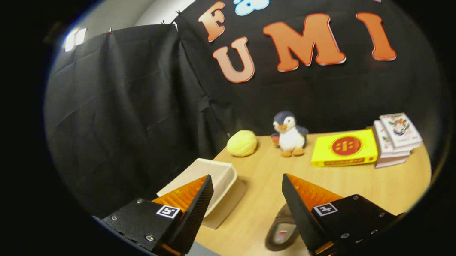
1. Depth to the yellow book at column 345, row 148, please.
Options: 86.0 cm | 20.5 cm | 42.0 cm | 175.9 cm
42.0 cm
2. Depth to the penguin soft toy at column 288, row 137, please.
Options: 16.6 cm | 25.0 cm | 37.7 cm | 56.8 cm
56.8 cm
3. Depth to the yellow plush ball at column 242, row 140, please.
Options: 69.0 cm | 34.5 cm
69.0 cm
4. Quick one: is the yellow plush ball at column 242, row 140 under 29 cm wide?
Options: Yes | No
Yes
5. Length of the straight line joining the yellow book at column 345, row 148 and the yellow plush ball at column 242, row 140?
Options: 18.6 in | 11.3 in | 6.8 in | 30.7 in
18.6 in
